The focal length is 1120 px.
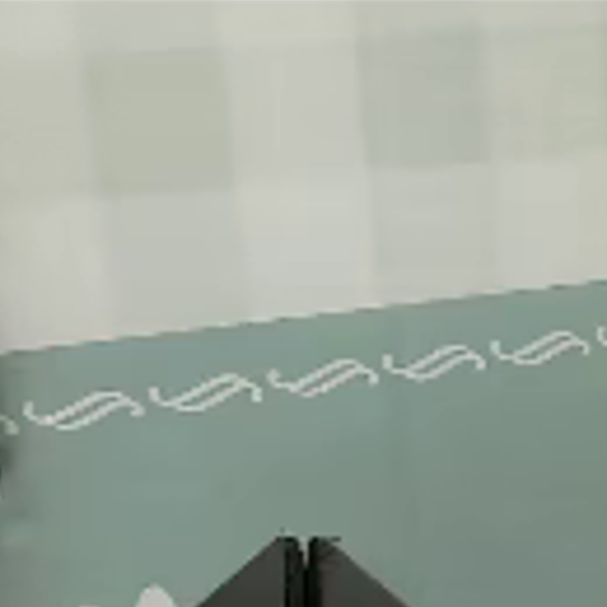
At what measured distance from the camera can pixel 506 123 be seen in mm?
344

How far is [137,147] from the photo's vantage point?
1.041 ft

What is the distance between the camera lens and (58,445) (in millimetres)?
310

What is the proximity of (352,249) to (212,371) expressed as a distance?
5.4 cm

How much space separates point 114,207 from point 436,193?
0.095 meters

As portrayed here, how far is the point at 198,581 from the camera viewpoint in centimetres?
31.8

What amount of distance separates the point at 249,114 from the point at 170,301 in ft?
0.190

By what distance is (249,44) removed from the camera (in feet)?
1.069

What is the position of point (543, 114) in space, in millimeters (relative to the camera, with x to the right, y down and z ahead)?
(73, -57, 347)

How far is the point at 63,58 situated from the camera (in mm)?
313

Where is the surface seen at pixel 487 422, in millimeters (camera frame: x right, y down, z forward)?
(56, 36, 340)

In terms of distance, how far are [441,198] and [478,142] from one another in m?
0.021

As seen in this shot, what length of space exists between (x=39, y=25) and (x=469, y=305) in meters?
0.145

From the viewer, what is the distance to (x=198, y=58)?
0.322m

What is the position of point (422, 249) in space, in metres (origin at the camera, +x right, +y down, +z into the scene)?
(0.035, -0.016, 0.336)

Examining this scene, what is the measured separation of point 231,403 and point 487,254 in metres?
0.090

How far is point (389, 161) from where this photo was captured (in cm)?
33.5

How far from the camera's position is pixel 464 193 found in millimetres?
340
